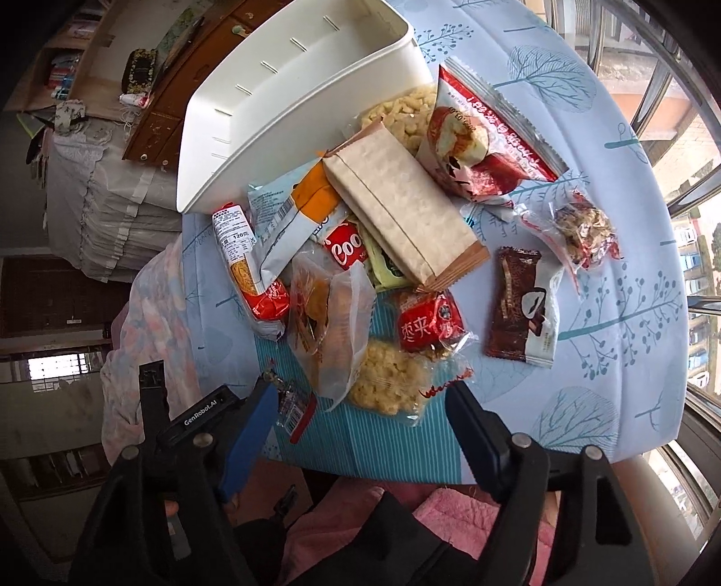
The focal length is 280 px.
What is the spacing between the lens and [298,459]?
11.78 inches

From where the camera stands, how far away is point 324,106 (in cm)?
17.8

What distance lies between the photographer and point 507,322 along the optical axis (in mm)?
178

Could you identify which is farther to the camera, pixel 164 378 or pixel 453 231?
pixel 164 378

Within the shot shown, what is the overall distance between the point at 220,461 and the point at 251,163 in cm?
25.4

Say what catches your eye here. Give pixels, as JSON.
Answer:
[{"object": "wooden dresser", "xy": [180, 90]}, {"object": "white bin", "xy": [289, 104]}]

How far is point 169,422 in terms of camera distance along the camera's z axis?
0.180 metres

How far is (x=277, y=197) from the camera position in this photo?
24.0cm

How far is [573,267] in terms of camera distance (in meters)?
0.130

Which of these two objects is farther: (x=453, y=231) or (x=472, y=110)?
(x=453, y=231)

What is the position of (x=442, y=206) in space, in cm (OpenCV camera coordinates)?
(5.5, -7.1, 17.1)

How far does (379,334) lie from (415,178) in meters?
0.131

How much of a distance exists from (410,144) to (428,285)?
0.372ft

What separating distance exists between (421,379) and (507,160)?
158mm

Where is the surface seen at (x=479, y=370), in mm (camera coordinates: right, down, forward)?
(92, 46, 198)

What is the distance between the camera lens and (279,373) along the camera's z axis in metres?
0.304

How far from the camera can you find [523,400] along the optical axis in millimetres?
180

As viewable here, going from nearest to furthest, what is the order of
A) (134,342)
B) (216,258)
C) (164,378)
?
(164,378) → (216,258) → (134,342)
